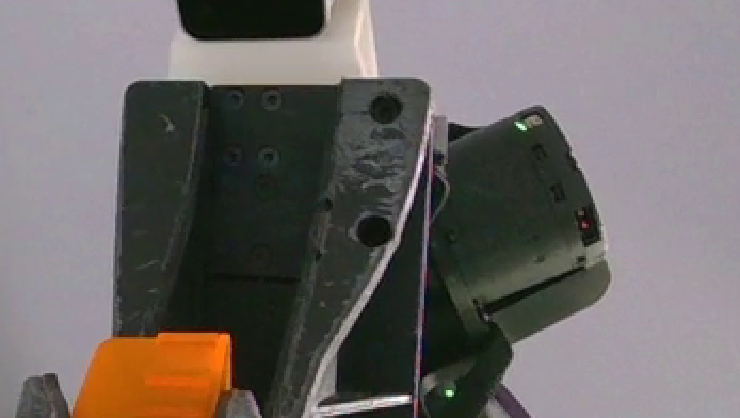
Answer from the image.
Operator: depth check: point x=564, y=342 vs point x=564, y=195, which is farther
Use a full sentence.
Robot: Seen from the camera, of point x=564, y=342 and point x=564, y=195 the further one is point x=564, y=342.
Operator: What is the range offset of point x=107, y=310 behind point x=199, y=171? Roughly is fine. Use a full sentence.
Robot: Compared with point x=199, y=171, point x=107, y=310 is farther from the lens by 54 cm.
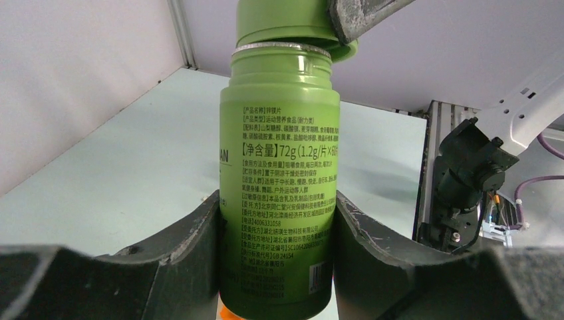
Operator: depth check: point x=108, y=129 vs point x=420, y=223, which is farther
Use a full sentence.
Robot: Seen from the camera, of point x=108, y=129 and point x=420, y=223 the further one is point x=108, y=129.
